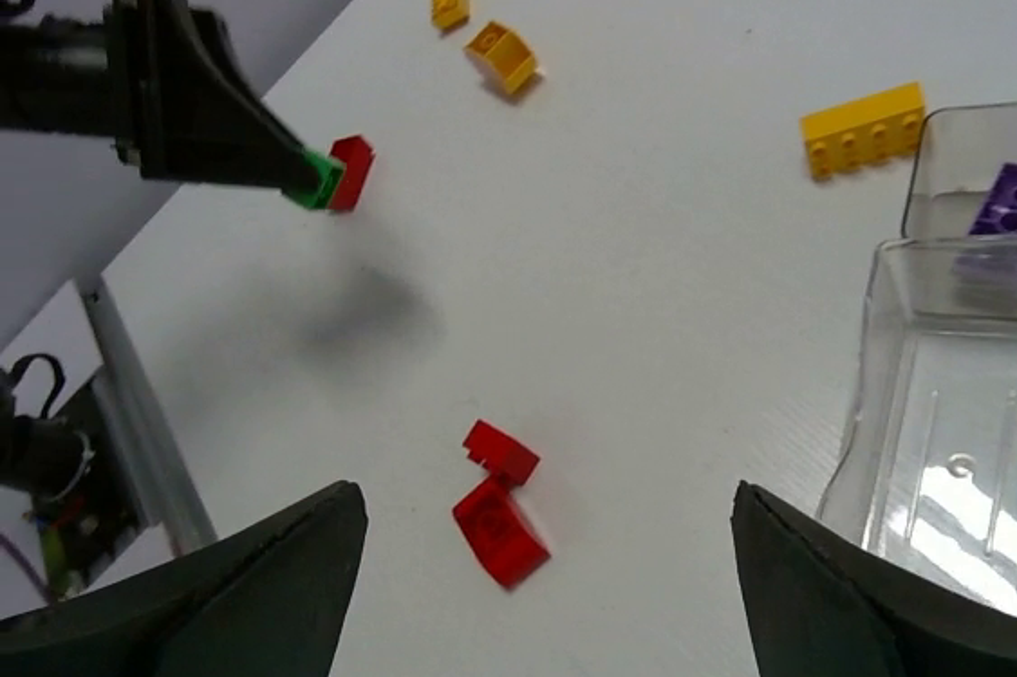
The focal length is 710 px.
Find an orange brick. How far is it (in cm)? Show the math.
Position in the image: (501, 55)
Endpoints: (485, 75), (521, 40)
Size in pixels = √((521 - 485)² + (75 - 40)²) = 50 px
Real size ≈ 3.9 cm
Distance from the camera = focal length × real size / size in pixels = 710 × 3.9 / 50 = 55.4 cm
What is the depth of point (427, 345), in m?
0.51
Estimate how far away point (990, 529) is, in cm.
30.8
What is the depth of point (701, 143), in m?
0.47
